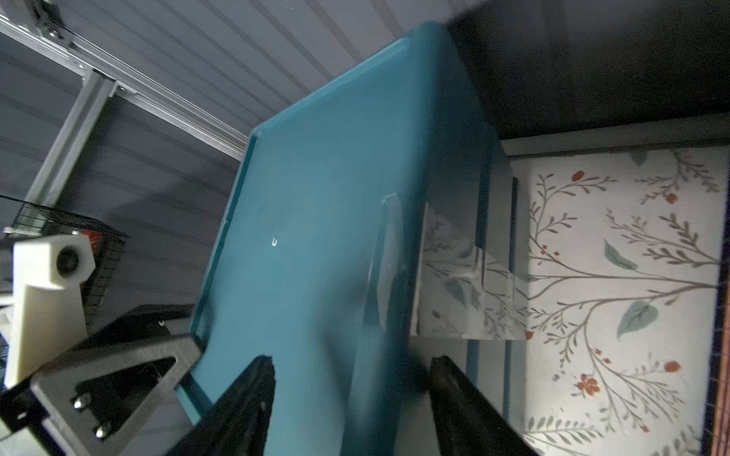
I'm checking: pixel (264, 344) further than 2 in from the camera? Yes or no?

yes

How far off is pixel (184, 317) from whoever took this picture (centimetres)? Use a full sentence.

Pixel (184, 317) sits 21.7 cm from the camera.

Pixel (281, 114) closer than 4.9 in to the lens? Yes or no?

no

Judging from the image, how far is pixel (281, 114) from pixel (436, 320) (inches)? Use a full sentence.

The estimated distance from pixel (436, 320) to pixel (281, 114) is 7.0 in.

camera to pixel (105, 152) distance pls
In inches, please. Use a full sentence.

Pixel (105, 152) lies at roughly 18.7 in from the camera.

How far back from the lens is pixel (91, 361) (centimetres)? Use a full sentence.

From where the picture was taken, pixel (91, 361) is about 14.6 cm away.

